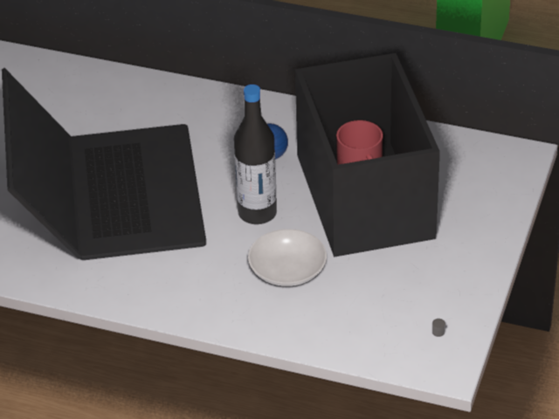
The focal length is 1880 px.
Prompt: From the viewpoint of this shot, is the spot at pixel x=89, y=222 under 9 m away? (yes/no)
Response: Yes.

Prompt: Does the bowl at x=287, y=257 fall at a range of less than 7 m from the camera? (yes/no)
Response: Yes.

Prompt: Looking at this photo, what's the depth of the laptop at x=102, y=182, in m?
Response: The picture puts the laptop at x=102, y=182 at a depth of 3.69 m.

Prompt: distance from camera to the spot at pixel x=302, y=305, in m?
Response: The range from the camera to the spot at pixel x=302, y=305 is 3.44 m.

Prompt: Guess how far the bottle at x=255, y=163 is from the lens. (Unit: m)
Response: Measured from the camera, the bottle at x=255, y=163 is 3.50 m away.

